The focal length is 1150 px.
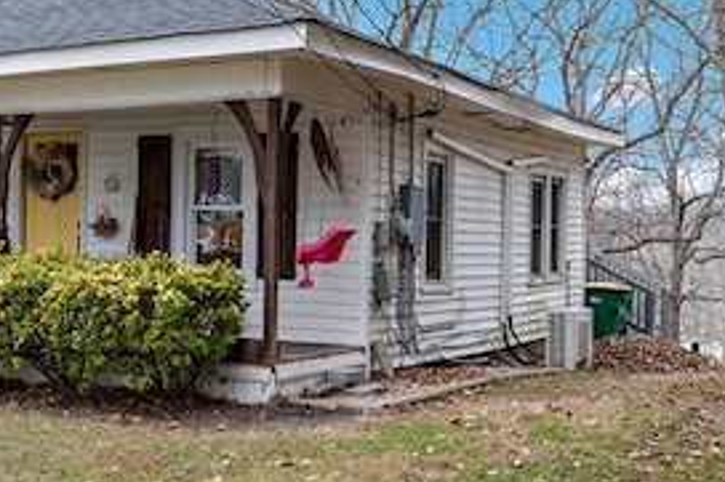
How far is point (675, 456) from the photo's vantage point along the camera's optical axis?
7.03 meters

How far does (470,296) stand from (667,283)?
20446 millimetres

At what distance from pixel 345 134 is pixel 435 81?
3.10 feet

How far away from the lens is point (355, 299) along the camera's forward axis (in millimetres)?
10539

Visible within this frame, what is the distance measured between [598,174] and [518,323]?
45.8 ft

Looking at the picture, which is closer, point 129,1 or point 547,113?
point 129,1

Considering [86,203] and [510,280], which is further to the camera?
[510,280]

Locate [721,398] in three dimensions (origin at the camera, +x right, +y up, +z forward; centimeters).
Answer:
(307, -137, 1029)

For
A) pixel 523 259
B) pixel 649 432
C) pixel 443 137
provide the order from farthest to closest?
pixel 523 259, pixel 443 137, pixel 649 432

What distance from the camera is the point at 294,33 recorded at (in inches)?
333

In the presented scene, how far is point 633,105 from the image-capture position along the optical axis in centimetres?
2535

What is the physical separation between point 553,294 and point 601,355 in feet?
3.45

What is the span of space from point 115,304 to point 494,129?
6321 mm

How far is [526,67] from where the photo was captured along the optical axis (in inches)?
937

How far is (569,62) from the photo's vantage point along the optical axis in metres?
24.1

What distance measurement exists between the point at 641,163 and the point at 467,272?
1568 centimetres

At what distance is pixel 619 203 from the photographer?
30.1 metres

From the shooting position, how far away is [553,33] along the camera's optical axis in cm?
2363

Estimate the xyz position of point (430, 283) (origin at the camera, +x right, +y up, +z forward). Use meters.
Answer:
(0.68, -0.45, 11.98)

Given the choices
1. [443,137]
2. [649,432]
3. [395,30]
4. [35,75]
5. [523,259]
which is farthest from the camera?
[395,30]

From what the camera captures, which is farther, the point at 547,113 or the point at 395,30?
the point at 395,30

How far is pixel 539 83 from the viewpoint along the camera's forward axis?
79.4ft

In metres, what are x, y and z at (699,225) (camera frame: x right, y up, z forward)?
(7.60, 0.33, 27.23)
